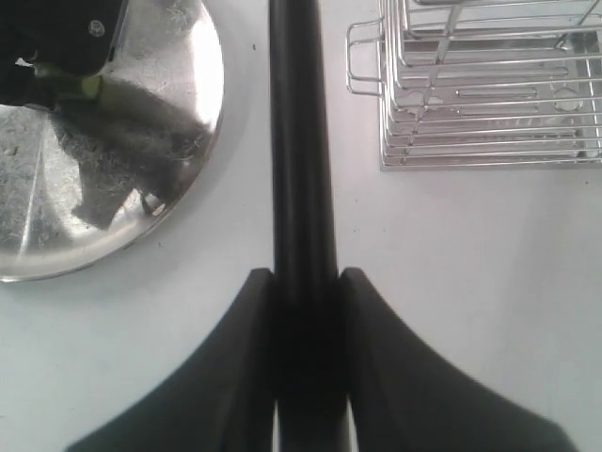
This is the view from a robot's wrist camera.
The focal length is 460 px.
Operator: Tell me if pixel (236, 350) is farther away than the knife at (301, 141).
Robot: no
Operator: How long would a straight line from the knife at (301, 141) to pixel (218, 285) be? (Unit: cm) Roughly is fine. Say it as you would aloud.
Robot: twenty-two centimetres
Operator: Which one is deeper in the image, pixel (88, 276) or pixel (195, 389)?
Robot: pixel (88, 276)
